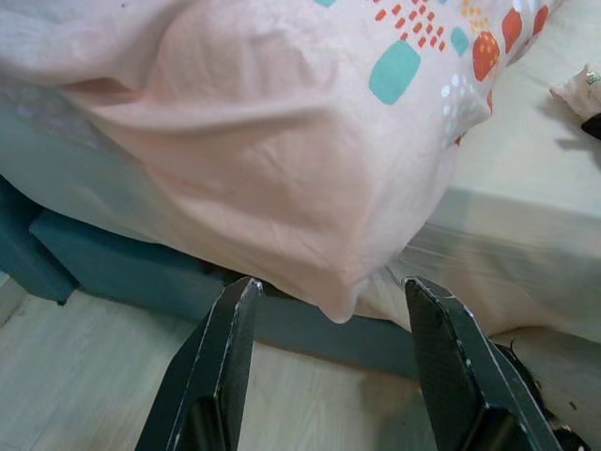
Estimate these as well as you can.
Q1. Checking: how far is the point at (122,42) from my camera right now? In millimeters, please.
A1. 232 mm

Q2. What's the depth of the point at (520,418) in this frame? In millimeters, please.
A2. 62 mm

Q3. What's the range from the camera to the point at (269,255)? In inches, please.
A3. 10.6 in

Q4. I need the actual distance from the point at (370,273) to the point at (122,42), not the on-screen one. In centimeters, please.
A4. 20.9 cm

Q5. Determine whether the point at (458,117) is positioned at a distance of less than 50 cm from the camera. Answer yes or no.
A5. yes

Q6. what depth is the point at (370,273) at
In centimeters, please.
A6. 23.9 cm

